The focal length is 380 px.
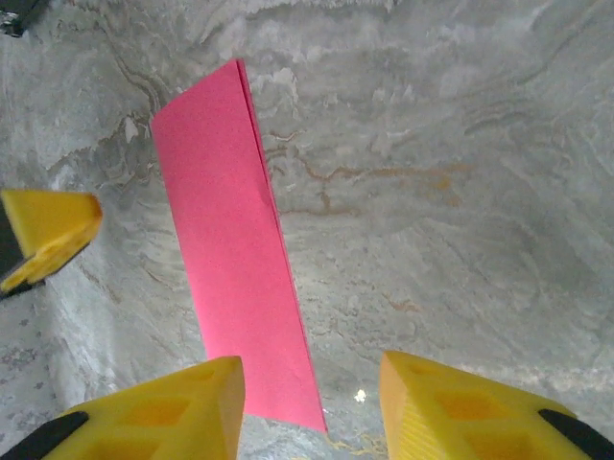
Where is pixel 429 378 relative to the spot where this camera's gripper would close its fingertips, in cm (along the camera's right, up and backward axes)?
(2.4, 0.5, 1.7)

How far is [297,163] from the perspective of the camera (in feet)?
0.553

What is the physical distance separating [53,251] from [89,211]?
0.092ft

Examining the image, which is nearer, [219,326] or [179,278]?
[219,326]

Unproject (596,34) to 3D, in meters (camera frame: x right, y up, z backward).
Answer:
(0.072, 0.049, -0.093)

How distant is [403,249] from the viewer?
0.140 meters

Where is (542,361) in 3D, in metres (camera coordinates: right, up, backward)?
(0.072, -0.040, -0.113)

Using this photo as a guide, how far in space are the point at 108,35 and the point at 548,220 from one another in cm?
31.1

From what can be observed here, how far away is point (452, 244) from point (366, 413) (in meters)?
0.089

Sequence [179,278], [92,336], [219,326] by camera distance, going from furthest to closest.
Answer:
[92,336] > [179,278] > [219,326]

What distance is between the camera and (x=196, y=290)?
0.818ft

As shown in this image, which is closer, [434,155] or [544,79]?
[544,79]

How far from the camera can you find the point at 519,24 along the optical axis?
103 mm

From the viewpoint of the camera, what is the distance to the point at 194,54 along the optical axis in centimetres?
20.8

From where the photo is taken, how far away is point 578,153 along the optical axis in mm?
99

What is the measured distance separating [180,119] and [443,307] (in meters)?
0.185

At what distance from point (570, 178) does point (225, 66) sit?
161mm

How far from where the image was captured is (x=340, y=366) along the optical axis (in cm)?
17.2

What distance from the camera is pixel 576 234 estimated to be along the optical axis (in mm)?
102

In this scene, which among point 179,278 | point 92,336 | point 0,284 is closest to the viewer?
point 0,284

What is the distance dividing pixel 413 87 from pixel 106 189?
29.4cm

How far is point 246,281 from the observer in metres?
0.210

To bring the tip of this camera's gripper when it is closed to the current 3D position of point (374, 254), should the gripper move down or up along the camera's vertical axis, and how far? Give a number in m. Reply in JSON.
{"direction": "up", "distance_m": 0.026}

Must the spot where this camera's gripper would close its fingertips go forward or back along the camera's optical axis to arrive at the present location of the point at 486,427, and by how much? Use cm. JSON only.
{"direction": "back", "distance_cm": 3.4}

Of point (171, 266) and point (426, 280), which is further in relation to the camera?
point (171, 266)

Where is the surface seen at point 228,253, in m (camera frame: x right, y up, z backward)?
(-0.046, -0.013, -0.217)

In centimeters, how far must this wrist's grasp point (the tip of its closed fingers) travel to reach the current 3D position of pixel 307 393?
10.8
